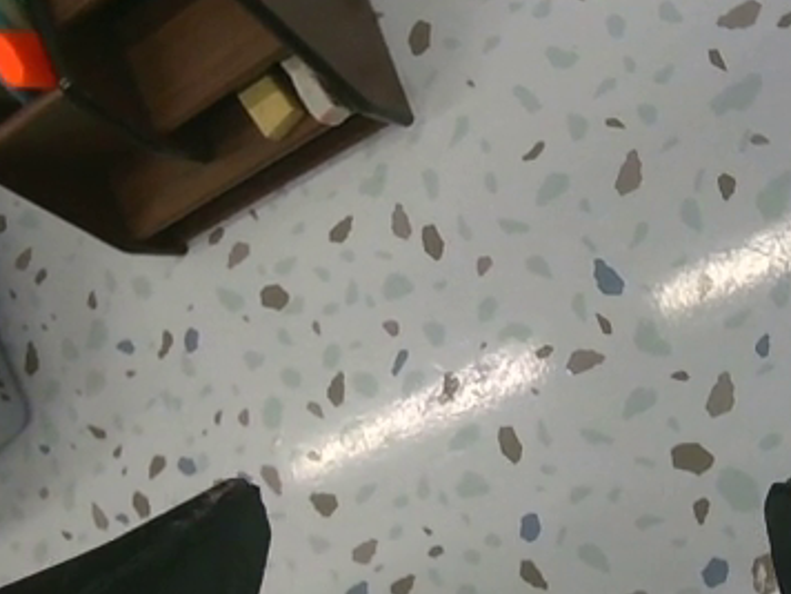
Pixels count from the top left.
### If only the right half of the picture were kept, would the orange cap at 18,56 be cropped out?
Yes.

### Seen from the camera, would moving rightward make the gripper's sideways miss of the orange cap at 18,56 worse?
Yes.

